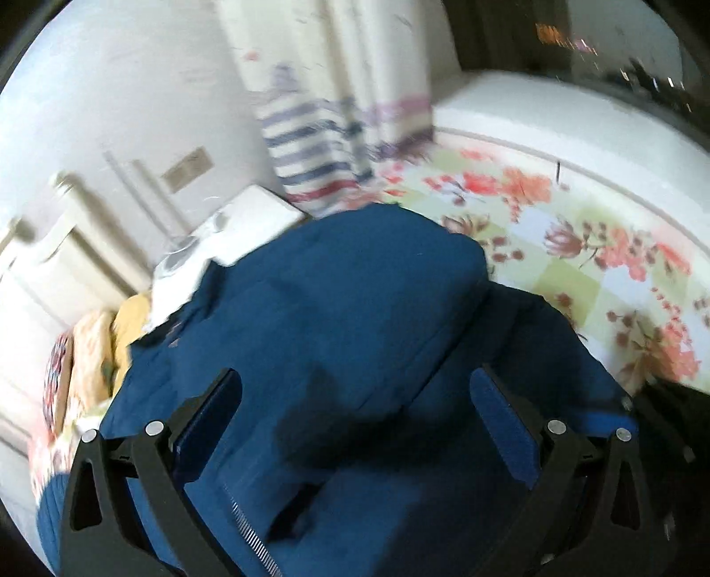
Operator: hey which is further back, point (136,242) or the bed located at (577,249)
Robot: point (136,242)
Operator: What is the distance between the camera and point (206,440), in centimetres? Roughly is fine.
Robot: 7 cm
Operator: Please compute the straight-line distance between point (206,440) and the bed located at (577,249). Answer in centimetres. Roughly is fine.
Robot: 30 cm
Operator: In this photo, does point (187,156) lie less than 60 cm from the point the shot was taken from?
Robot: no
